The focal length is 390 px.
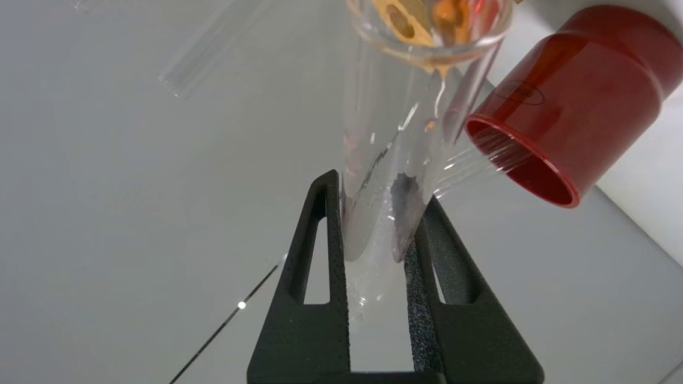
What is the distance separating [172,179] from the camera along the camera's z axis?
423mm

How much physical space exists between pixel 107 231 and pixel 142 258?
0.05 metres

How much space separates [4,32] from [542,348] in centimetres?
67.6

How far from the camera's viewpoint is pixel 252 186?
1.394 feet

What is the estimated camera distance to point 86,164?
0.42 meters

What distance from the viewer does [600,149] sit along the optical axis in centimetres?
20.0

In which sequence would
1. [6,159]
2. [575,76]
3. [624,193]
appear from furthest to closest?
1. [6,159]
2. [624,193]
3. [575,76]

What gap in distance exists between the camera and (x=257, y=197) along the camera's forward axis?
426 mm

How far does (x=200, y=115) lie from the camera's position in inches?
16.34

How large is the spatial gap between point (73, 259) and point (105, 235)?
4.9 centimetres

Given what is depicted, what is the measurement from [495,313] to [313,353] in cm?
3.7

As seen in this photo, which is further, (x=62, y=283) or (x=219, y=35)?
(x=62, y=283)

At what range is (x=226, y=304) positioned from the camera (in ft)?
1.45

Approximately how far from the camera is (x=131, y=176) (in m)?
0.42

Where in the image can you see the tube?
(388,136)

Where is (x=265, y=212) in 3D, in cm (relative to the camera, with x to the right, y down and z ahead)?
(-8.4, 2.3, 42.8)

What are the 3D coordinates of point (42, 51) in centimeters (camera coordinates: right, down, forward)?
(-31.6, -14.8, 40.3)

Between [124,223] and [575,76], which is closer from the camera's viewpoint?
[575,76]
